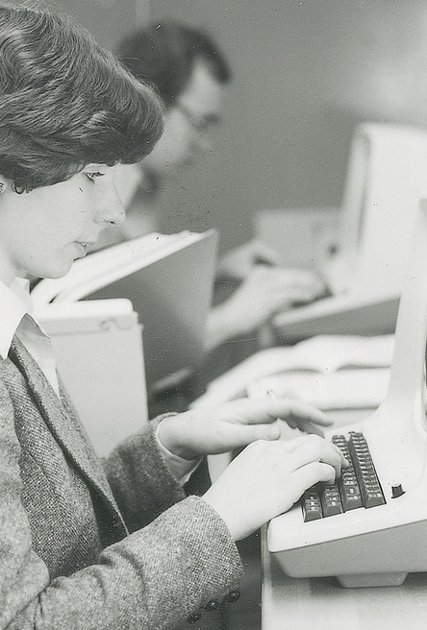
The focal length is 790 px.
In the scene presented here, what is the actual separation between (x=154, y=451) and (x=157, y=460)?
0.01 metres

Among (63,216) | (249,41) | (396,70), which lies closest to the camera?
(63,216)

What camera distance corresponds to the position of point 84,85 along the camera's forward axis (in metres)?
0.80

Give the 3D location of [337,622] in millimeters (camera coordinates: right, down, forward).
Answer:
(121, 301, 779)

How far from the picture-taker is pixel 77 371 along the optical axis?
3.88 ft

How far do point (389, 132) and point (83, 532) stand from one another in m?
1.85

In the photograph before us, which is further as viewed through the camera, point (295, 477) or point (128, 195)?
point (128, 195)

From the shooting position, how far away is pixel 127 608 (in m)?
0.70

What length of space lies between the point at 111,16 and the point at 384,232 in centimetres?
124

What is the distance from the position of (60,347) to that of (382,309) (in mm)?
948

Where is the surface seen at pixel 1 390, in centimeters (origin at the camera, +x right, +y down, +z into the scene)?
(-19, 7, 72)

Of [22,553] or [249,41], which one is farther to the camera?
[249,41]

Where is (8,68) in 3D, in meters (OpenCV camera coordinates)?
(-0.20, -0.24, 0.76)

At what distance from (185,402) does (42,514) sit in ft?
2.02

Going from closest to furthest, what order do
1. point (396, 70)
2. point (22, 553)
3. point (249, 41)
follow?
point (22, 553), point (249, 41), point (396, 70)

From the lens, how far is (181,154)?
116 centimetres

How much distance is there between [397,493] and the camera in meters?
0.80

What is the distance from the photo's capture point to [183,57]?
1.15m

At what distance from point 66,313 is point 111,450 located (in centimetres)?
21

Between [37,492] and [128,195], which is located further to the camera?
[128,195]

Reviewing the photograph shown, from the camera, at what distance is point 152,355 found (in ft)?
3.92

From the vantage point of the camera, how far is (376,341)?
1.68 m

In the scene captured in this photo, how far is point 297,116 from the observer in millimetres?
3075
